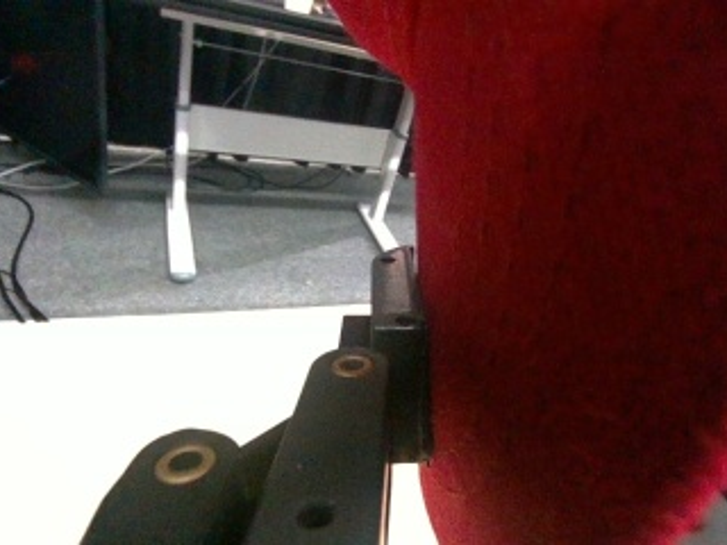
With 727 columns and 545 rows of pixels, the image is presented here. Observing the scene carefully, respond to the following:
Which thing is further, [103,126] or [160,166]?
[160,166]

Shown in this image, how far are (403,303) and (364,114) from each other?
1.865m

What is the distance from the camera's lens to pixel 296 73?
1.668 meters

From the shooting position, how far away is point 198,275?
1414mm

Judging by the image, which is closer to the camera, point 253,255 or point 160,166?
point 253,255

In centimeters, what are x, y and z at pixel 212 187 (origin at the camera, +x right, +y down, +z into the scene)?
(-56.1, -31.7, 185.2)

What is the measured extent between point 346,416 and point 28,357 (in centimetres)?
42.0

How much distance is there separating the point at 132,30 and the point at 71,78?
361mm

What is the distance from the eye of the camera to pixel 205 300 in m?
1.338

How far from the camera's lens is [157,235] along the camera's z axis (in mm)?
1526

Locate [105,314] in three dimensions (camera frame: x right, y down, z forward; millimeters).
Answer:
(-625, 102, 1212)

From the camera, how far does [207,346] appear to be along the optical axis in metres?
0.445

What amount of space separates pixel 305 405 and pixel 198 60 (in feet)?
5.560

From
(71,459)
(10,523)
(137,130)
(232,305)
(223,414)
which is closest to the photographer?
(10,523)

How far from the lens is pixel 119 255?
1.402 m

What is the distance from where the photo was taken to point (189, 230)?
1584 millimetres

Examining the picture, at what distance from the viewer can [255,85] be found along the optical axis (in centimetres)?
164.6

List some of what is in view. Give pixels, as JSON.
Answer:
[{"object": "red cloth", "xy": [630, 262]}]
